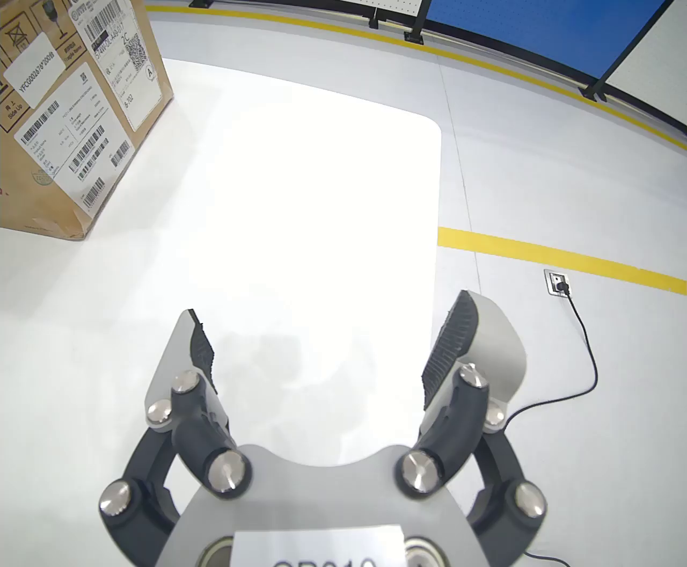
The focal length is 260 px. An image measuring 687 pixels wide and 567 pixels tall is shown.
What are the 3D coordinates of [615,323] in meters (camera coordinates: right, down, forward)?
(1.085, 0.167, 0.960)

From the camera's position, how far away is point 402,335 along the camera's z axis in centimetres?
23.0

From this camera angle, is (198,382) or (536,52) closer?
(198,382)

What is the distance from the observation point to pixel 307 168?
11.70 inches

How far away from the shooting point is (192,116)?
31.0 centimetres

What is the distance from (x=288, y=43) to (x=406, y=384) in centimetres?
203.4

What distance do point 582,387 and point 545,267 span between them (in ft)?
1.495

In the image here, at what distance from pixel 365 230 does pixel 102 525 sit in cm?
31.0

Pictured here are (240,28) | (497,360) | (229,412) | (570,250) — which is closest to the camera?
(497,360)

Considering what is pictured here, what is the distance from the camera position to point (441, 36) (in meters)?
1.690

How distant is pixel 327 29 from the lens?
62.75 inches

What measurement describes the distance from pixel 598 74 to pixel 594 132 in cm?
62.7

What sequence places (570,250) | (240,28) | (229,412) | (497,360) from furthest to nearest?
(240,28), (570,250), (229,412), (497,360)

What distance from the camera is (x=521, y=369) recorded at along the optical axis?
2.99 inches

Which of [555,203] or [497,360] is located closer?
[497,360]

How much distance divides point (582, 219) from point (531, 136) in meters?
0.568

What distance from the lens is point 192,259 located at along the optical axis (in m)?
0.238

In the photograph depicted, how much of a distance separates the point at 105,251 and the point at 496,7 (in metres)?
2.473

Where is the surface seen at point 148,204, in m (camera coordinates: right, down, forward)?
(-0.196, -0.077, 0.255)

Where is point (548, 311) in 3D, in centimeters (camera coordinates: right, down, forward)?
(77.0, 11.6, 93.7)

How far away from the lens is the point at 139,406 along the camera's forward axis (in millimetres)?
188

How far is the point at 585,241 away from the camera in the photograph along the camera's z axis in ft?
3.686
